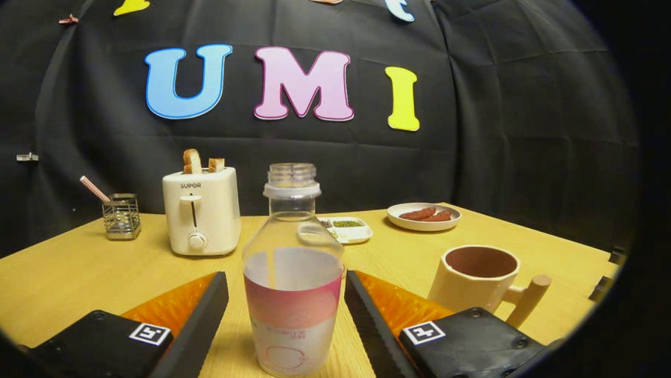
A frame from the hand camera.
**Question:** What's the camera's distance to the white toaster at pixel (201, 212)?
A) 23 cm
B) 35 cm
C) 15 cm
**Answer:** B

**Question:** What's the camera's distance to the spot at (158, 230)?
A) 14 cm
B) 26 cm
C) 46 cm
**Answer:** C

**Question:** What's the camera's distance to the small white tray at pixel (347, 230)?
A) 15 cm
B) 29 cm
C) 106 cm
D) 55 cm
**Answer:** D

